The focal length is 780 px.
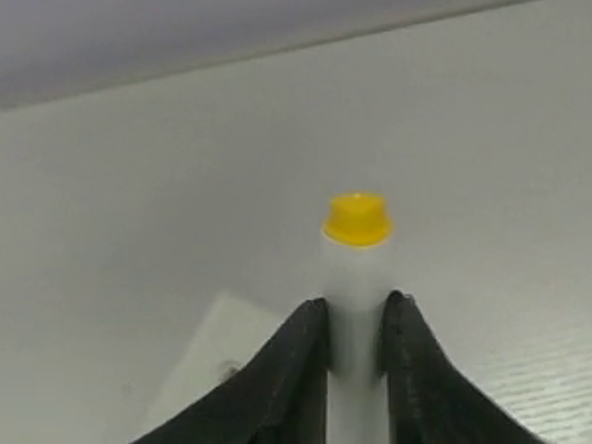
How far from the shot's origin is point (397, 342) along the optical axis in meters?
0.12

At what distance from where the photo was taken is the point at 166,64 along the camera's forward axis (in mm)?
402

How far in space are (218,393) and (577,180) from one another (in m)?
0.27

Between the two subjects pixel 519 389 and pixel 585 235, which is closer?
pixel 519 389

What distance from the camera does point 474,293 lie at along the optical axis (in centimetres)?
31.6

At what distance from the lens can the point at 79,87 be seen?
40.2 cm

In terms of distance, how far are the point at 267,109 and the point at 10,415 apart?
0.17 m

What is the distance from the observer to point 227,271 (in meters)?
0.34

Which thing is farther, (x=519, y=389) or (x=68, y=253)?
(x=68, y=253)

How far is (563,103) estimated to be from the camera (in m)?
0.35

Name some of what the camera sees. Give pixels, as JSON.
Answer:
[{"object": "yellow cap", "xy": [358, 218]}]

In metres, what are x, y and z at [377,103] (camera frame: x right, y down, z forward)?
(0.039, -0.055, 0.363)

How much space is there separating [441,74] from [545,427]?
17.0 centimetres

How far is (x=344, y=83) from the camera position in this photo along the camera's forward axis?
1.216 ft

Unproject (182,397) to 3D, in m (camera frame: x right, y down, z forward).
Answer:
(-0.025, 0.039, 0.179)

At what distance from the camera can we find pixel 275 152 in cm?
35.9

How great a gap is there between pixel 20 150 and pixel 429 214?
0.632ft

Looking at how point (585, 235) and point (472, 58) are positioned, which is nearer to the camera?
point (585, 235)
